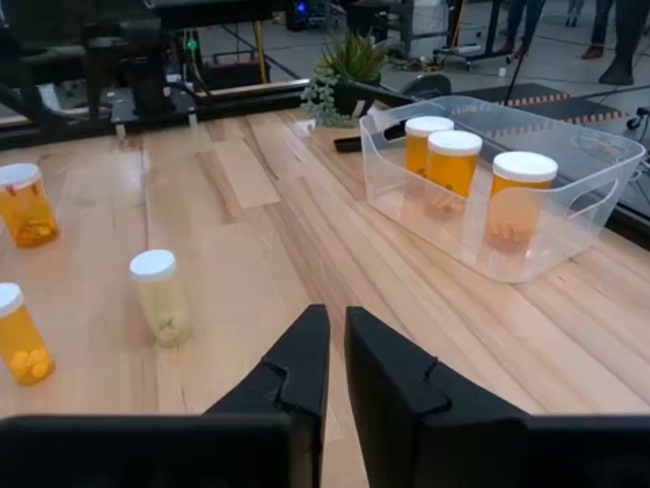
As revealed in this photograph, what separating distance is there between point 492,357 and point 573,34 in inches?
232.26

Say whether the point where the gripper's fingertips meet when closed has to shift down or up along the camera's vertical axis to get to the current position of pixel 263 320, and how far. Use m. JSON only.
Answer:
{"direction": "down", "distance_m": 0.036}

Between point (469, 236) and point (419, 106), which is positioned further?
point (419, 106)

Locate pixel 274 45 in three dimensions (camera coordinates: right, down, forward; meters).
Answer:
(-0.537, -2.068, 4.533)

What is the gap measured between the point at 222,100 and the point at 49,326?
0.530m

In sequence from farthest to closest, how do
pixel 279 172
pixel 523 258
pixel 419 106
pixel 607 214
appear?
pixel 279 172
pixel 419 106
pixel 607 214
pixel 523 258

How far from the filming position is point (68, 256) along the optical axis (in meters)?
0.381

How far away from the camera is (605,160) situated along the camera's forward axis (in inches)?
15.03

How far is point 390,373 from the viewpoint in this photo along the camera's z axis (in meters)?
0.073

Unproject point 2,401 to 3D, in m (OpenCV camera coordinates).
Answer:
(-0.197, 0.096, 0.251)

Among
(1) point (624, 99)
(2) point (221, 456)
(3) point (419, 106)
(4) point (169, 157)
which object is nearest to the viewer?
(2) point (221, 456)

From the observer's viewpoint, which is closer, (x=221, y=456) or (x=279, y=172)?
(x=221, y=456)

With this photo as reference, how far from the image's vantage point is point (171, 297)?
275 mm

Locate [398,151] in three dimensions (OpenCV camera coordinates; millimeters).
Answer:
(89, -114, 544)

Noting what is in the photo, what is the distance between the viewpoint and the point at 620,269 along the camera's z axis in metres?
0.358

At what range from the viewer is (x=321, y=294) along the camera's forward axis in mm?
335

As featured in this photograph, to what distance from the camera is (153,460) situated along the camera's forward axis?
3.4cm

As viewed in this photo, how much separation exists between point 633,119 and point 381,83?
3259 millimetres

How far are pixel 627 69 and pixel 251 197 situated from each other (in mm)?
4604

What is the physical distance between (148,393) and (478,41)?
17.808 feet

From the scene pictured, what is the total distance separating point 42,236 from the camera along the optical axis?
394 mm

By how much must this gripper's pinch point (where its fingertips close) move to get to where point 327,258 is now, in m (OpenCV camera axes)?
(-0.003, -0.007, 0.266)

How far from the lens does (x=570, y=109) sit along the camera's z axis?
340.1cm

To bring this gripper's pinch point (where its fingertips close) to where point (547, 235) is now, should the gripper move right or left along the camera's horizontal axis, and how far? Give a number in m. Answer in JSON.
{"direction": "right", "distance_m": 0.160}

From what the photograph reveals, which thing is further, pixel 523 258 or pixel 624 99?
pixel 624 99

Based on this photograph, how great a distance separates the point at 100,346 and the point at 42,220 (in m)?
0.172

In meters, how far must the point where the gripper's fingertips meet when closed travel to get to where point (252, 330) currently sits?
0.206
